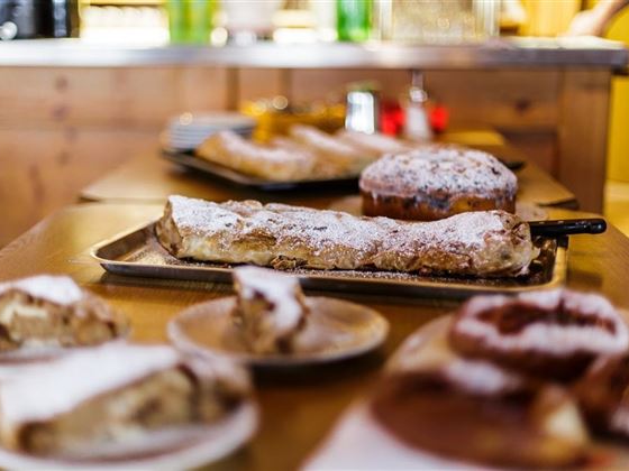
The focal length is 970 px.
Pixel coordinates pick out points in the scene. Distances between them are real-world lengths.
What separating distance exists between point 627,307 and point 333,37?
2.97m

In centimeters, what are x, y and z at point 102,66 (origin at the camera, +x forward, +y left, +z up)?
(319, 70, 56)

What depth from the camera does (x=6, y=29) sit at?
3.28 meters

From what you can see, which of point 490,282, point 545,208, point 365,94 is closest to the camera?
point 490,282

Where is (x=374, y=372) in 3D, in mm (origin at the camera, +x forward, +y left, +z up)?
(728, -45, -103)

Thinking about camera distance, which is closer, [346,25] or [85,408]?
[85,408]

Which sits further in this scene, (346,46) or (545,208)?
(346,46)

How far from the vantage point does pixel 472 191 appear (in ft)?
4.72

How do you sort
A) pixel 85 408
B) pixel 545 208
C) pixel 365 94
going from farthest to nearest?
pixel 365 94
pixel 545 208
pixel 85 408

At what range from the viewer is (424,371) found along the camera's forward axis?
600 mm

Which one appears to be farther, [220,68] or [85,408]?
[220,68]

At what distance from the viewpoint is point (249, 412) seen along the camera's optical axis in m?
0.61

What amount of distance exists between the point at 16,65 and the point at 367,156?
1751mm

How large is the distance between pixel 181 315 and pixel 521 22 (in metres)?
5.99

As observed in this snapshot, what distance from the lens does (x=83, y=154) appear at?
3.32 meters

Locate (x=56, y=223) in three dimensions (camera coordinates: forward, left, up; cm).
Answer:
(140, 37, 2)

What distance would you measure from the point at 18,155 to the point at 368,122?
134 cm

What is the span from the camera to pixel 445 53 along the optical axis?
3079 millimetres

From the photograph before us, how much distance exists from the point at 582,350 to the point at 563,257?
42 centimetres

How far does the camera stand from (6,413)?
57 centimetres

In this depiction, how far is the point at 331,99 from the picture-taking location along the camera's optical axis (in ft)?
10.7

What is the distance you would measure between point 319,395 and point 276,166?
3.79 feet

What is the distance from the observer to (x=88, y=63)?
3128mm
